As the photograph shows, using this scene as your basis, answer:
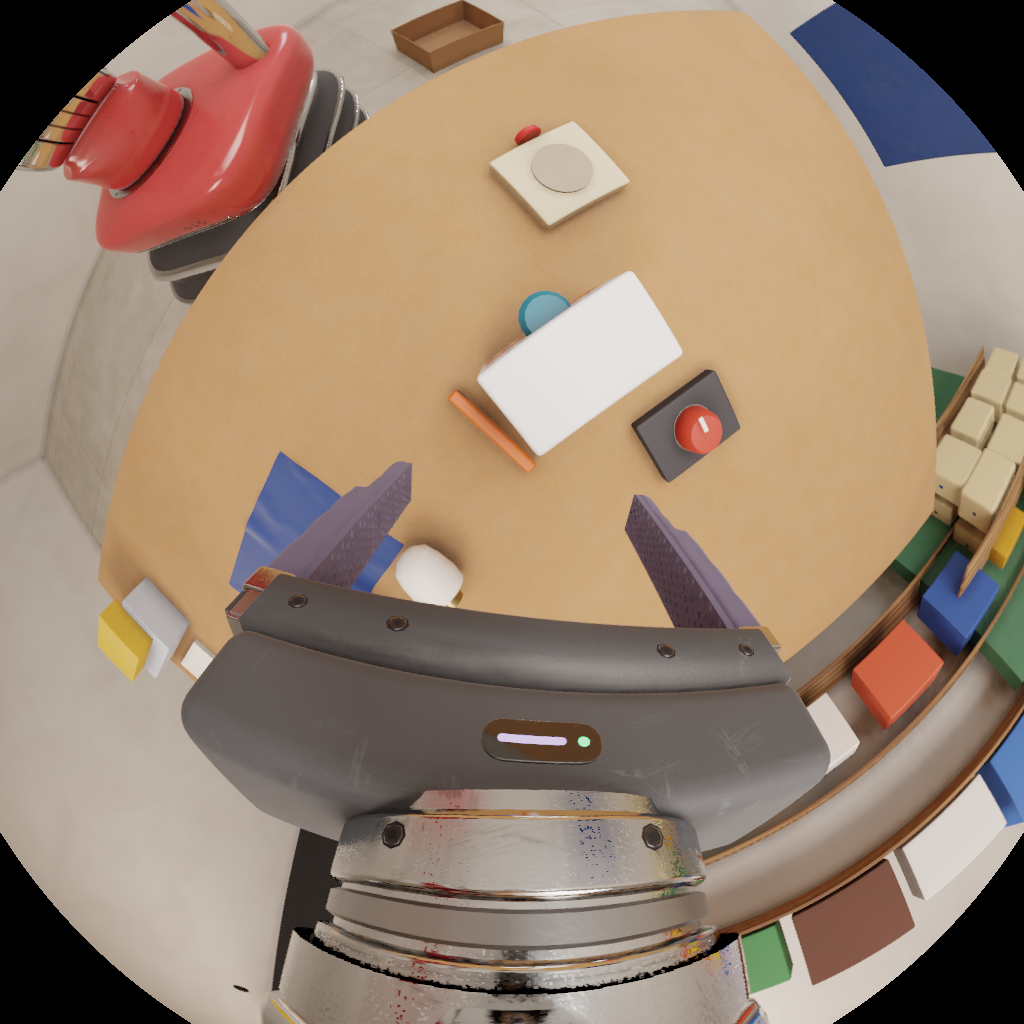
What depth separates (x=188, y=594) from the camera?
1.640 feet

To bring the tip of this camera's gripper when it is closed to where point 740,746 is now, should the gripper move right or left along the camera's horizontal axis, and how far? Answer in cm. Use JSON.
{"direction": "right", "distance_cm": 3.6}

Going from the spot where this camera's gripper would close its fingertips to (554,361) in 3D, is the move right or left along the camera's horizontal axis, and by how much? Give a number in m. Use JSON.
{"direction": "right", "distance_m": 0.021}

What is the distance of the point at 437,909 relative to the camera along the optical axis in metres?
0.021

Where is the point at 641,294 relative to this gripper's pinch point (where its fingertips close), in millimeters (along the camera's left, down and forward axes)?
(-79, -134, -9)

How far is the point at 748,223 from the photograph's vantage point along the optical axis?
11.80 inches

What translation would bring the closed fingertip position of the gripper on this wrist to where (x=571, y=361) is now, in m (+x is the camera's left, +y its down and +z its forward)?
(-0.032, -0.088, 0.011)

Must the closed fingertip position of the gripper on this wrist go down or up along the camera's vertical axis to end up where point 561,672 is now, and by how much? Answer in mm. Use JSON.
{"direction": "down", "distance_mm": 39}

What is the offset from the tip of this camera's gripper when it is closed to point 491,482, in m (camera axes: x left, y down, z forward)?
(0.031, -0.027, 0.235)

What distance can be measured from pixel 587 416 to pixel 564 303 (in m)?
0.081

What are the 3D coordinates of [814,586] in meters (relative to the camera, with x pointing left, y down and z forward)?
(-0.645, 0.159, 0.577)

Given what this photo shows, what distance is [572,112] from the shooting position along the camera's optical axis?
240 mm

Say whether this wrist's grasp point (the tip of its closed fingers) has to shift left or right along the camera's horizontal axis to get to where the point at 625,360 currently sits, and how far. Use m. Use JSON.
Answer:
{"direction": "right", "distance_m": 0.069}

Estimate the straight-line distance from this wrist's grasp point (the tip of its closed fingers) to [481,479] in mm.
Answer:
239

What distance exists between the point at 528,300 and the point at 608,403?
90mm

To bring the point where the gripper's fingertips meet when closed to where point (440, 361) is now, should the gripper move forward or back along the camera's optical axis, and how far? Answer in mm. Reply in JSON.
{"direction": "forward", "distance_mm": 169}

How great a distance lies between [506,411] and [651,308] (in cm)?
12.2

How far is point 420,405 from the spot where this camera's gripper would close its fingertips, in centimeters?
24.7

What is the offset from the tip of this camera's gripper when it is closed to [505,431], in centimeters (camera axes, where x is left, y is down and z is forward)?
(1.3, -8.5, 20.9)

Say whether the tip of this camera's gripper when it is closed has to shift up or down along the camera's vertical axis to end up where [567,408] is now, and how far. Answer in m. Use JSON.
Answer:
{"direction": "up", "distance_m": 0.060}
